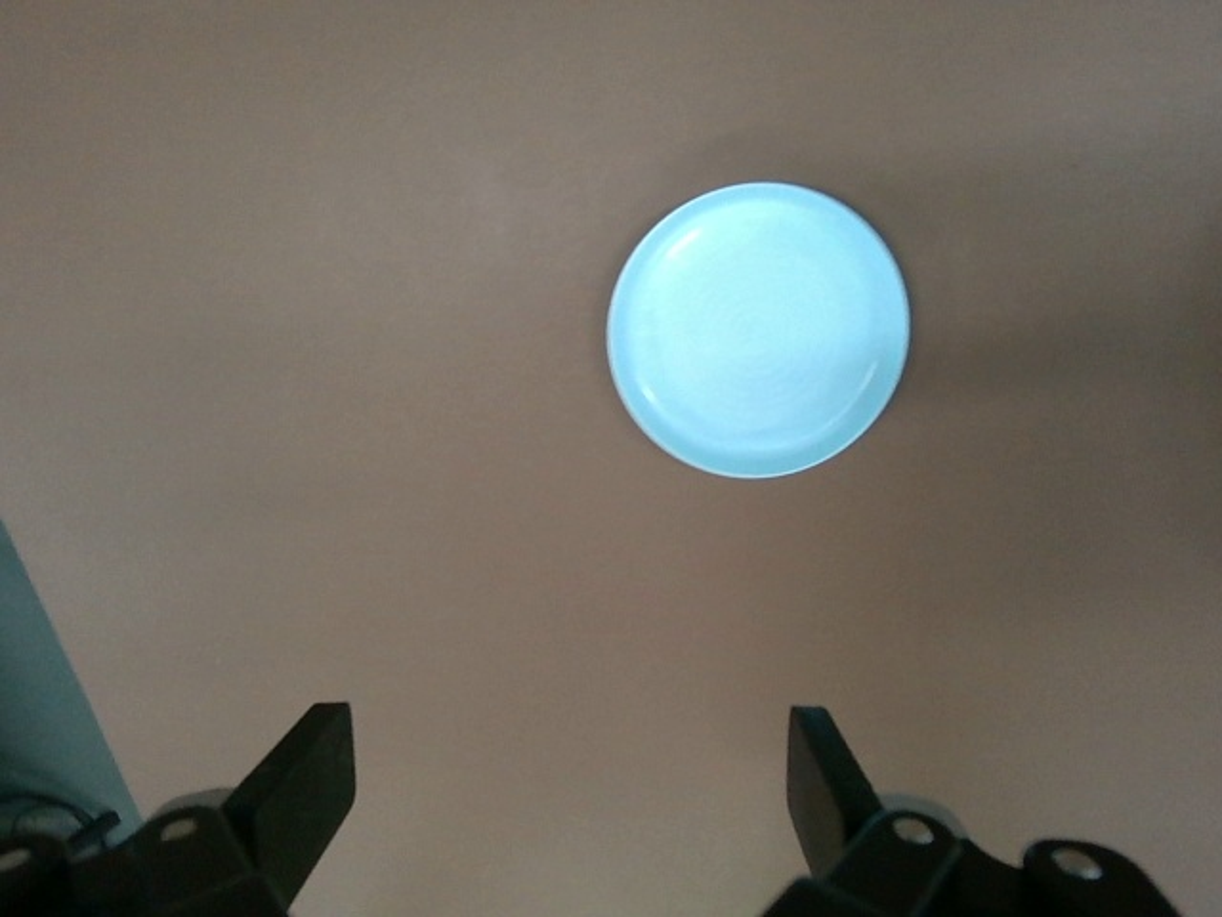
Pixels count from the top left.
Query: width check, the blue plate vs 0.091 m: is it wider
Yes or no?
Result: Yes
